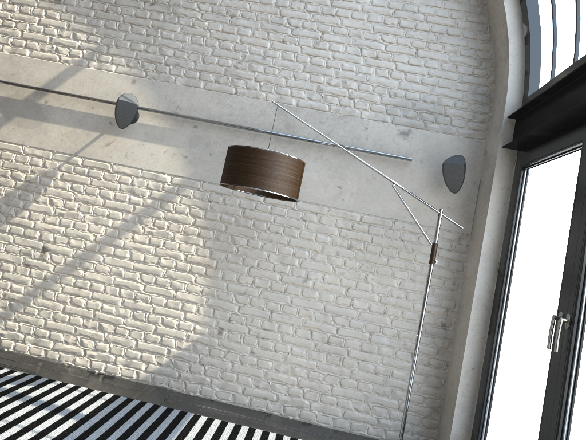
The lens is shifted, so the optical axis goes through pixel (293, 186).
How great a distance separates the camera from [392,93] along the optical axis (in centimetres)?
429

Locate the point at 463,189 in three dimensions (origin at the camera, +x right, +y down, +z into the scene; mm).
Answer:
(1403, 19, 4161)

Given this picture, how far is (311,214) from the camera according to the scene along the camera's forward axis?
4218mm

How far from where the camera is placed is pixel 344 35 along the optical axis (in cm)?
438

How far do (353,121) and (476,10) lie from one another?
4.66ft

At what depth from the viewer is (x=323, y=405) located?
13.3 feet

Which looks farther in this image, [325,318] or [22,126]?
[22,126]

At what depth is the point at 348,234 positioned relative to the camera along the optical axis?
4176mm

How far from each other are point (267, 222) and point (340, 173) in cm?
74

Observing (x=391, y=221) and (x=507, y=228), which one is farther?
(x=391, y=221)

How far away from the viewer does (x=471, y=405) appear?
3647mm

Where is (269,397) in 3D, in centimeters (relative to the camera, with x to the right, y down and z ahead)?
(-19, 169, 407)

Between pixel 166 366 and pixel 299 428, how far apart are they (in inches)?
46.4

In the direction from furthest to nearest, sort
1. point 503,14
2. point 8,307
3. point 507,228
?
point 8,307 → point 503,14 → point 507,228

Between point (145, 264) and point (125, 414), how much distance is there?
1.22 metres

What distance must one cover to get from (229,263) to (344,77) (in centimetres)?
185

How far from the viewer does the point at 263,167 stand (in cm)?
327

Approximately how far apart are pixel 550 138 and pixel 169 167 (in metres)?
2.93

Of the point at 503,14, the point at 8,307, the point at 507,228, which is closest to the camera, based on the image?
the point at 507,228

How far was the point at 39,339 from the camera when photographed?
4.24 m

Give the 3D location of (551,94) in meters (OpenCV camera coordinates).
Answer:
(1.65, -0.59, 3.23)

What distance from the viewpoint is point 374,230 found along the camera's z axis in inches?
164

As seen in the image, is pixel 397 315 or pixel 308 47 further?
pixel 308 47
